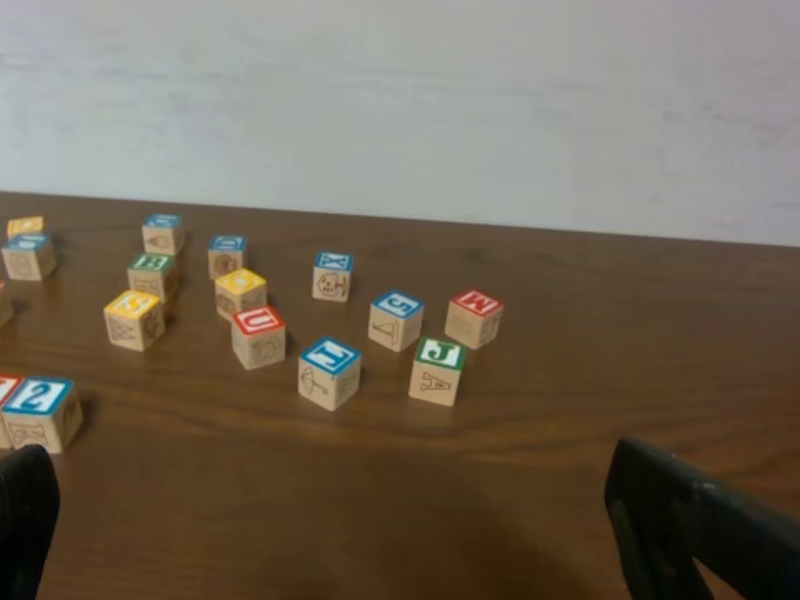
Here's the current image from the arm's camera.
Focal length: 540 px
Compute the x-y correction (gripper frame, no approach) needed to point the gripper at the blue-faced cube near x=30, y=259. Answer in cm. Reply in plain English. To line the gripper up with the blue-faced cube near x=30, y=259 in its own frame, it should move 25.2 cm to the left and 9.0 cm down.
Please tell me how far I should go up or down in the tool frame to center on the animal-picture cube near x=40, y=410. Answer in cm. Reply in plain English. In the gripper's frame, the vertical correction needed to align with the animal-picture cube near x=40, y=410 is 10.7 cm down.
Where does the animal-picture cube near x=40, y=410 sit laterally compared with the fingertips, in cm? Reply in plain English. To be in line with the animal-picture cube near x=40, y=410, the fingertips should slide 15.5 cm to the left.
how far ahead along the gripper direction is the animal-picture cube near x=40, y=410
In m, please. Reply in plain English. Measured along the approach axis, the fingertips are short of the animal-picture cube near x=40, y=410 by 0.168 m.
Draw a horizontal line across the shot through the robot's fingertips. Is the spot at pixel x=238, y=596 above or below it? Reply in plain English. The spot at pixel x=238, y=596 appears below the robot's fingertips in the shot.
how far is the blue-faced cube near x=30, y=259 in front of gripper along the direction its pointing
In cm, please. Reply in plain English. Along where the gripper points, the separation between its tips and the blue-faced cube near x=30, y=259 is 35.8 cm.
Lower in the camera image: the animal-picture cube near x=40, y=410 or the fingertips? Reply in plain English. In the camera image, the fingertips appear lower than the animal-picture cube near x=40, y=410.
